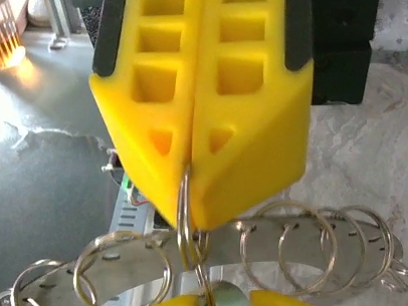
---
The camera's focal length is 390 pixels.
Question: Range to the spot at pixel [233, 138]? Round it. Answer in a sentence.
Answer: It's roughly 8 cm from the lens.

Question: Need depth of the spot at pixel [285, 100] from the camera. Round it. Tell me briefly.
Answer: Looks like 8 cm.

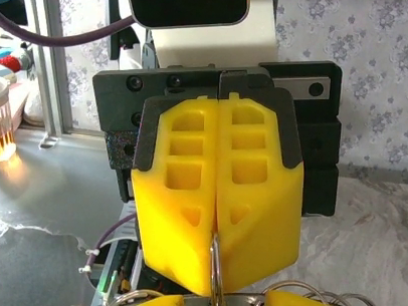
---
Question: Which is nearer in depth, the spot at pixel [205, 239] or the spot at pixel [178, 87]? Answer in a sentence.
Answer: The spot at pixel [205, 239] sits closer.

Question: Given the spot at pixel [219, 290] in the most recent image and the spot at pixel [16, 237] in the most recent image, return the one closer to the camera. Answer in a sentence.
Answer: The spot at pixel [219, 290] in the most recent image is the nearer one.

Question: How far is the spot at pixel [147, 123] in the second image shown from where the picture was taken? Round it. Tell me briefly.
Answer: Approximately 13 cm.

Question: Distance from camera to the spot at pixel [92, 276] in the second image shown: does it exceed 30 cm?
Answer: yes

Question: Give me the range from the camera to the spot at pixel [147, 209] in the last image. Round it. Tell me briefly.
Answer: Roughly 11 cm.

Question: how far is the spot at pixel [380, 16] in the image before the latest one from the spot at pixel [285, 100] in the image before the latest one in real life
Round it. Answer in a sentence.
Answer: I'd say 70 cm.

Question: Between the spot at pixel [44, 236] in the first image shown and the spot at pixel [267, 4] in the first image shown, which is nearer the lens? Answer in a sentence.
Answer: The spot at pixel [267, 4] in the first image shown is closest.

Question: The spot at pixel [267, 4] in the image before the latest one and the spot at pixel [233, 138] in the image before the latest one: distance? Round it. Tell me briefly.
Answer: 4 cm

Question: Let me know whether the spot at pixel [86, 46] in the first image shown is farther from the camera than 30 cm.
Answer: yes

